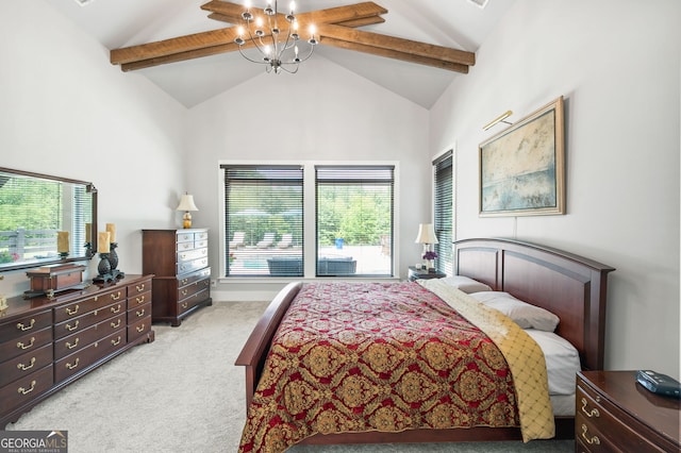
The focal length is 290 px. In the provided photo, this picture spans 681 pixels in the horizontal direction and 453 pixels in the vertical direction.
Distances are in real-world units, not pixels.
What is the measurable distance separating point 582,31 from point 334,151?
3424mm

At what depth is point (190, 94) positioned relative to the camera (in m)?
4.62

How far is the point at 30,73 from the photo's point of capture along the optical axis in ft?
8.16

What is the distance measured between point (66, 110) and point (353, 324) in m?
3.35

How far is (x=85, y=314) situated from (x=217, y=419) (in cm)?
148

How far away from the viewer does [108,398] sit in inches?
88.4

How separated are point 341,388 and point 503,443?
109 cm

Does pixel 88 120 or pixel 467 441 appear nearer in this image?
pixel 467 441

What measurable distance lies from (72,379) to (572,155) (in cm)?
402

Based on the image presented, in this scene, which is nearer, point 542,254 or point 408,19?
point 542,254

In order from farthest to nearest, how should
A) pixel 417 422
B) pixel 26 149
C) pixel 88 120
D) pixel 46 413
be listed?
pixel 88 120 > pixel 26 149 > pixel 46 413 > pixel 417 422

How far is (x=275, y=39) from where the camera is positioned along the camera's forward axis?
8.50ft

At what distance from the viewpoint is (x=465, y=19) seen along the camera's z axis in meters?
2.96

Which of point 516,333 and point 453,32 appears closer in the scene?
point 516,333

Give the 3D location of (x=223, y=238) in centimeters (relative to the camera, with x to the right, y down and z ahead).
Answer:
(-195, 20, 493)

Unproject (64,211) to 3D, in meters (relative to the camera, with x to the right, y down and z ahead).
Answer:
(-2.60, -0.15, 2.77)

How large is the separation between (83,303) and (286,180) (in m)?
3.12

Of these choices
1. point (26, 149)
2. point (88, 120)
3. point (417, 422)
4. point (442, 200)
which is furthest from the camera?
point (442, 200)

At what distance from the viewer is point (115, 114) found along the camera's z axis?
136 inches

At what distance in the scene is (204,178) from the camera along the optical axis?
193 inches

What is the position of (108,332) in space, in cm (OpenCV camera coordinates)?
(-213, 97, 270)

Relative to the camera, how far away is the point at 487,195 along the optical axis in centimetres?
295

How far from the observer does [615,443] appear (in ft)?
3.70
